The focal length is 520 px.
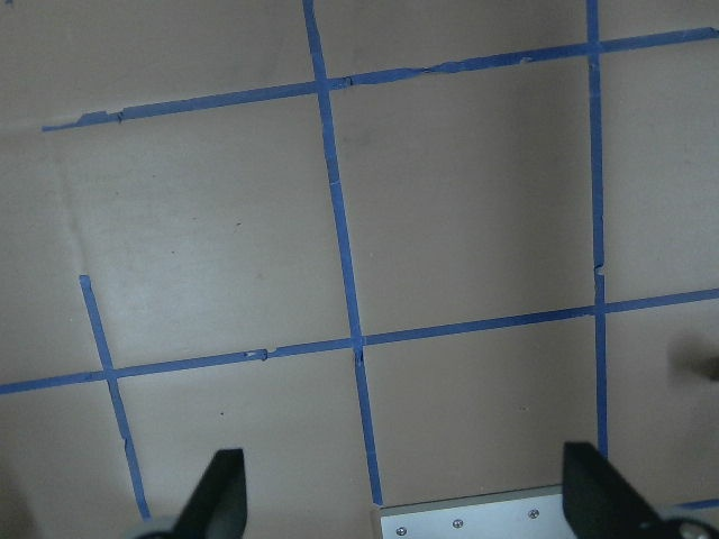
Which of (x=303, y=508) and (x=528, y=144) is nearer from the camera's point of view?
(x=528, y=144)

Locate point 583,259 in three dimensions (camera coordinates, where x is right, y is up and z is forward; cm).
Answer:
(21.3, 0.9, 50.1)

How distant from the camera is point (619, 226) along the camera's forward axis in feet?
1.621

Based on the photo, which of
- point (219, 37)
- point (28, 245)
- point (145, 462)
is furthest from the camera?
point (145, 462)

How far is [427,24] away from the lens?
44.9 cm

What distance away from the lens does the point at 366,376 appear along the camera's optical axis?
0.527 meters

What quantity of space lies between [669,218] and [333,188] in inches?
12.53

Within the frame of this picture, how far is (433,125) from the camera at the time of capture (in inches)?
18.46

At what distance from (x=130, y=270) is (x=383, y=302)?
243mm

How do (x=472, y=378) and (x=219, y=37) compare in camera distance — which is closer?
(x=219, y=37)

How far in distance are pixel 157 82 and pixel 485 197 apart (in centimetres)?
31.0

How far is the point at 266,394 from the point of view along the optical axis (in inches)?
20.85

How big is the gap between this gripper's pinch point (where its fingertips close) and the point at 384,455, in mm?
413

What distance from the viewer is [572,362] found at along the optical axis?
527 millimetres

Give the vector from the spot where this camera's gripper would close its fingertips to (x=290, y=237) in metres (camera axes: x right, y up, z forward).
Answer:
(-0.079, 0.088, 0.331)

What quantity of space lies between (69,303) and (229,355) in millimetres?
161

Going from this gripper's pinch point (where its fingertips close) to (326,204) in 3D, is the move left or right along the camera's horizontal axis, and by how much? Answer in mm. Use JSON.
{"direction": "left", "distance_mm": 45}

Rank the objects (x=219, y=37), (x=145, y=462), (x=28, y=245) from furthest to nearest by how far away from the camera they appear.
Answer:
(x=145, y=462) > (x=28, y=245) > (x=219, y=37)

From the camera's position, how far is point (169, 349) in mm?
516

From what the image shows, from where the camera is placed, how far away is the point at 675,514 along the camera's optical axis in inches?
22.38

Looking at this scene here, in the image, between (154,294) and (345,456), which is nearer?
(154,294)

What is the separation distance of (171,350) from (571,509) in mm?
449

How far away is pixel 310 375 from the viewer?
1.724ft

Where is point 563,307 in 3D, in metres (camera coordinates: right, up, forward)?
(0.197, -0.037, 0.512)

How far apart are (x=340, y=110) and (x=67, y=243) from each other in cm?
28.3

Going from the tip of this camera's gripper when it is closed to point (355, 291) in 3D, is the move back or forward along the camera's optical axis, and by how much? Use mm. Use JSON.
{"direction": "forward", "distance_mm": 345}

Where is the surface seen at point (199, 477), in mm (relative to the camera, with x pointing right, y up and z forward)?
(-171, -220, 551)
